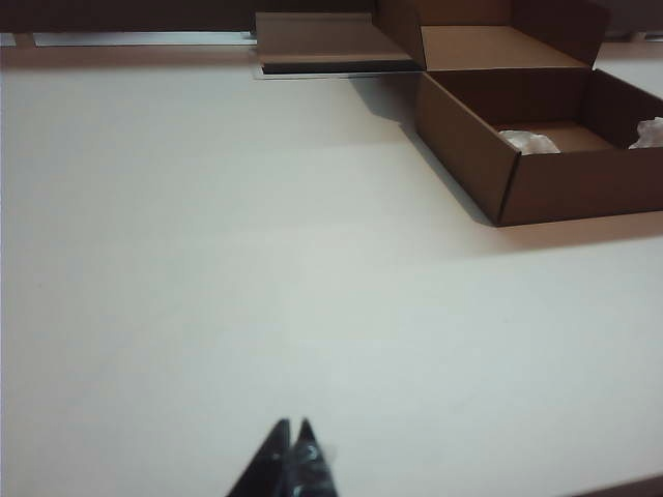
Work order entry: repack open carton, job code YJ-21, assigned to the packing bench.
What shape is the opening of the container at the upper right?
It is rectangular.
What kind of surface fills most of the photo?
A plain, smooth, pale tabletop fills most of the photo.
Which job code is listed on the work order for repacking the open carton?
Job code YJ-21
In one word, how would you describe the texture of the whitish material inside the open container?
Crumpled
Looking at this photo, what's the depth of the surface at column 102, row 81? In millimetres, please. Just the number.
570
